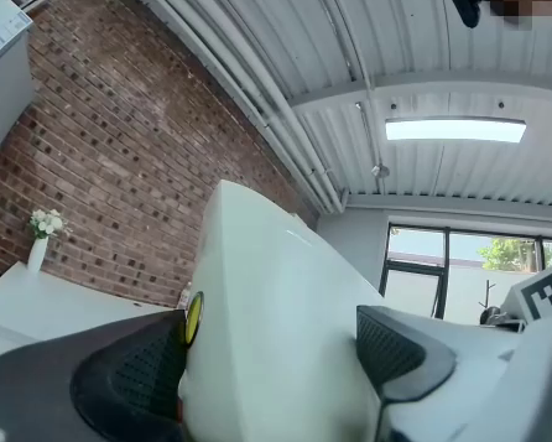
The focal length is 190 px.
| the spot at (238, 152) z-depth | 165.4 cm |
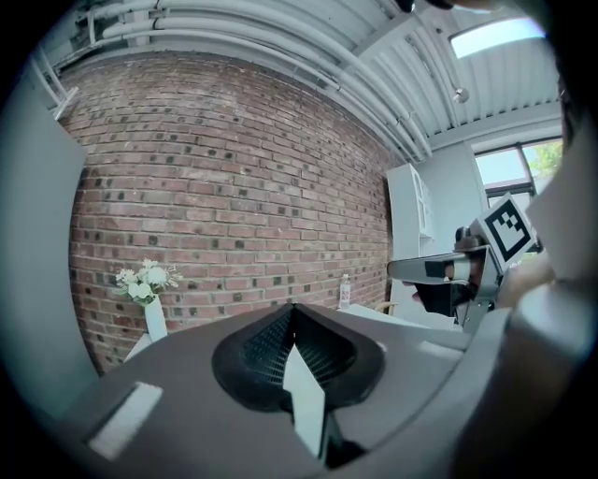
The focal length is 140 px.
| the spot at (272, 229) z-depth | 67.4 cm |
